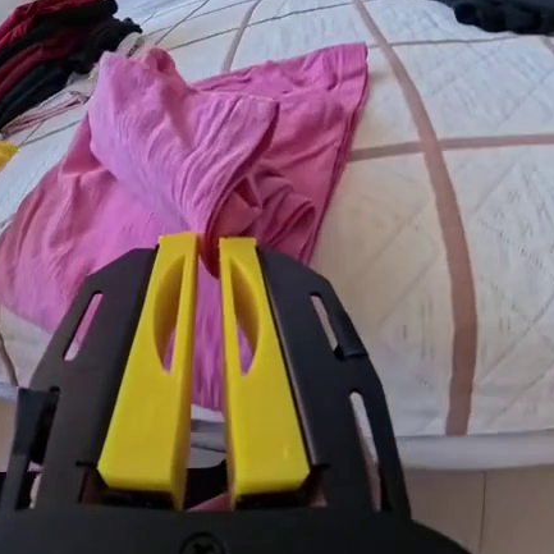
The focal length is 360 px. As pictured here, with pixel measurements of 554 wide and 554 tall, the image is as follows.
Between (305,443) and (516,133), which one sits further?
(516,133)

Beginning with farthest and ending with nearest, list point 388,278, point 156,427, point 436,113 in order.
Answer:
point 436,113, point 388,278, point 156,427

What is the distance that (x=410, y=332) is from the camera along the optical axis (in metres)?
0.19

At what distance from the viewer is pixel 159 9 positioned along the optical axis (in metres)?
0.87

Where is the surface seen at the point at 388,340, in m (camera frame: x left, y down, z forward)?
(-0.061, 0.034, 0.190)

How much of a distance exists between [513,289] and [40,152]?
21.93 inches

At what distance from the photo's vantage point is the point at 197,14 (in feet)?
2.17

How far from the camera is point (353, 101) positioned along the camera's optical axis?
27.7 cm

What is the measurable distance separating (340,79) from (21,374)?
414 millimetres

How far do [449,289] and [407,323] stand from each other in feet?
0.10

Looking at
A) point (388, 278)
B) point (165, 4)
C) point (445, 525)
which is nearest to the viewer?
point (388, 278)

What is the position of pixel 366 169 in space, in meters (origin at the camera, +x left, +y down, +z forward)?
(-0.063, -0.073, 0.238)

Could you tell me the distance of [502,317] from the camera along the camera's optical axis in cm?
17.5

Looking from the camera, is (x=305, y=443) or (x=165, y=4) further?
(x=165, y=4)

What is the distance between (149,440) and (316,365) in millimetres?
40

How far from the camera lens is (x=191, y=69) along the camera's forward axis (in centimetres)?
44.1

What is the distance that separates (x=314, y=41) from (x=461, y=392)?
0.42 meters

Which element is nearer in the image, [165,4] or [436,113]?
[436,113]

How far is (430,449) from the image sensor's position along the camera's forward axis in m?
0.21

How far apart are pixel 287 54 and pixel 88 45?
0.38 meters

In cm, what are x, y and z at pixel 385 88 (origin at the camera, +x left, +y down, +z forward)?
(-10.0, -16.3, 28.8)

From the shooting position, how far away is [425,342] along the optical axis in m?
0.18

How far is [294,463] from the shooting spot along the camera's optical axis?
6.2cm
